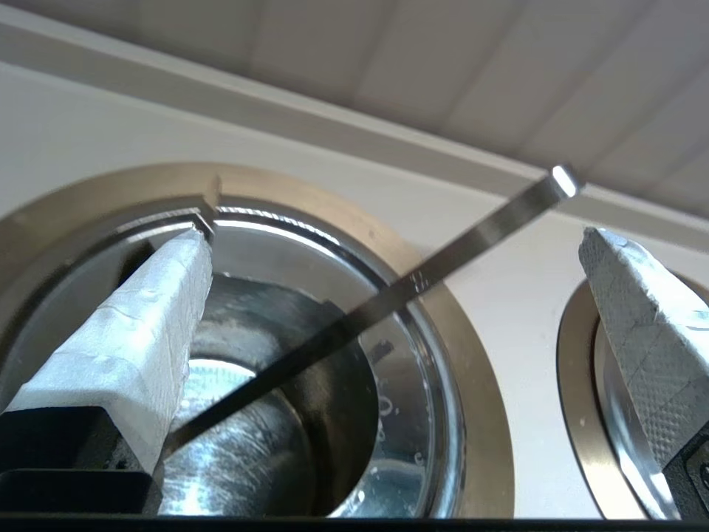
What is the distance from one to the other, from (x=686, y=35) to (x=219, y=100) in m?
0.325

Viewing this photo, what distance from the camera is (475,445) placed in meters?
0.268

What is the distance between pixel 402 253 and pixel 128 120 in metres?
0.205

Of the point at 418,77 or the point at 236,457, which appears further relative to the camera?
the point at 418,77

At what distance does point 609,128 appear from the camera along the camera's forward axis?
38.8cm

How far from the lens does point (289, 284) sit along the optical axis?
0.296m

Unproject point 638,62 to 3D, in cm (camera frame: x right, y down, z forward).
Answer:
(20.4, -14.6, 34.4)

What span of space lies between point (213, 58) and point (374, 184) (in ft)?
0.477

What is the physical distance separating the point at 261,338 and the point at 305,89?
191 millimetres

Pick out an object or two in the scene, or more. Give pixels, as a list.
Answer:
- ladle handle [473,236]
- stainless lid [419,284]

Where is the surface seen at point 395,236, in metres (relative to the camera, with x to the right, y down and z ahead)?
(0.029, -0.021, 0.343)

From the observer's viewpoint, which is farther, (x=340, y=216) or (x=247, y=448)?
(x=340, y=216)

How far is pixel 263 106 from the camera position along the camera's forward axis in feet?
1.125

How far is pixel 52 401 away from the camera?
0.241ft

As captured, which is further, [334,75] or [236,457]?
[334,75]

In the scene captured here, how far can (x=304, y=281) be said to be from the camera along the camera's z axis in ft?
0.975

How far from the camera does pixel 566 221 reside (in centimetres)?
43.7

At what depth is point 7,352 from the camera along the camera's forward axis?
8.35 inches
